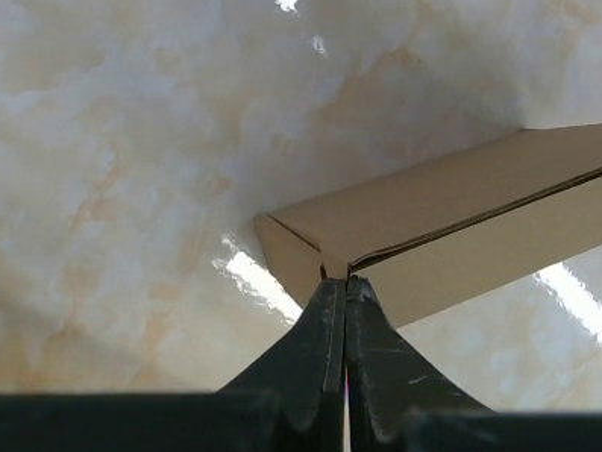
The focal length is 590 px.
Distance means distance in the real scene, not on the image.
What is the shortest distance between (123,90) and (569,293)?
0.227 m

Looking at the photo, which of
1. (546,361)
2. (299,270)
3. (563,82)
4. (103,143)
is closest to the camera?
(299,270)

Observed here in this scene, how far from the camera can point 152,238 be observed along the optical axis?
228 mm

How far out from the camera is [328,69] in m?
0.234

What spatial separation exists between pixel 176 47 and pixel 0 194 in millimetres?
80

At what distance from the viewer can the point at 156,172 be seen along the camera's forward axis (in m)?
0.224

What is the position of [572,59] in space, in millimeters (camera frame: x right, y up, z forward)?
(126, 77, 265)

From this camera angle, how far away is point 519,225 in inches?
6.40

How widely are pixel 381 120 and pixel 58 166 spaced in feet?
0.409

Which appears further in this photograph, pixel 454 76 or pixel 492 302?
pixel 492 302

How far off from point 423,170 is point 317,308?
13.4 cm

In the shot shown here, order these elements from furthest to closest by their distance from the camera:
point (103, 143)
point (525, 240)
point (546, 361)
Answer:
point (546, 361)
point (103, 143)
point (525, 240)

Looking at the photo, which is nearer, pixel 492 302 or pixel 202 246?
pixel 202 246

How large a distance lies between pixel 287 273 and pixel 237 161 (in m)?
0.049

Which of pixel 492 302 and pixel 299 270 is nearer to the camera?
pixel 299 270

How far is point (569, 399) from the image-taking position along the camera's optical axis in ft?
0.992

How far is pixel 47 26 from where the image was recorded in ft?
0.671

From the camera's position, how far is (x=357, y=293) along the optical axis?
13.1 cm

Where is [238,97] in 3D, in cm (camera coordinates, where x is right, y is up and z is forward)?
(-2.3, 4.9, 22.7)

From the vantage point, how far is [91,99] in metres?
0.213

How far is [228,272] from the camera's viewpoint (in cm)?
23.8

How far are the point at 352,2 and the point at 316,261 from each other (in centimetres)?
11.8

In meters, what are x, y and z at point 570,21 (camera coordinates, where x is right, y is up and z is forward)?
(0.124, 0.094, 0.261)
